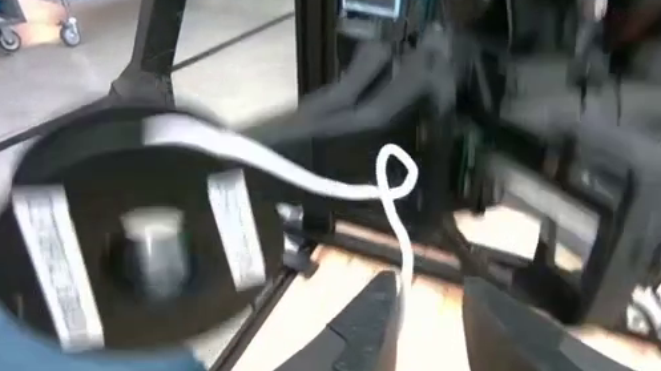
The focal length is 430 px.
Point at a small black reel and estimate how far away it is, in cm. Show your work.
Pixel: (152, 198)
Edges: (59, 340), (194, 152)
Apparent size = √((194 - 59)² + (340 - 152)²) = 231 px
Physical size ≈ 5.6 cm
Distance from the camera = focal length × physical size / apparent size = 430 × 5.6 / 231 = 10.4 cm
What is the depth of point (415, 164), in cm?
14.5
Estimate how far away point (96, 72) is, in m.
2.517
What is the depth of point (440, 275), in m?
0.541
